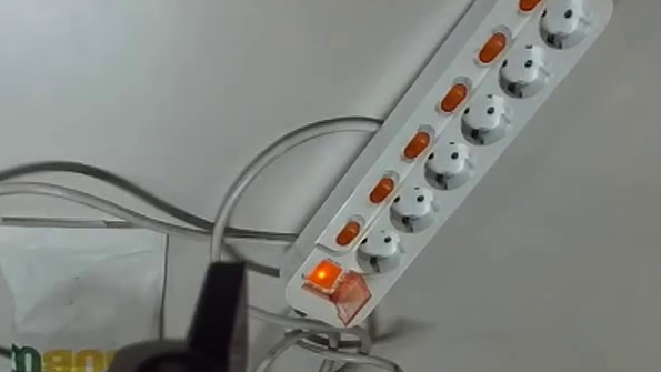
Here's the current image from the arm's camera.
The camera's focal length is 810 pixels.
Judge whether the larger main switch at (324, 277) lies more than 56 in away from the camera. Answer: nope
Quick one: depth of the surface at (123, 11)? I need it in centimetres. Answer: about 54 cm
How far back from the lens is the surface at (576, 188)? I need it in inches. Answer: about 27 in
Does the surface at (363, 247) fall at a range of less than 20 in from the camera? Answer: nope
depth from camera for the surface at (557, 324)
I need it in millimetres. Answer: about 760 mm
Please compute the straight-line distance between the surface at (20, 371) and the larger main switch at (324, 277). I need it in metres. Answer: about 0.27 m
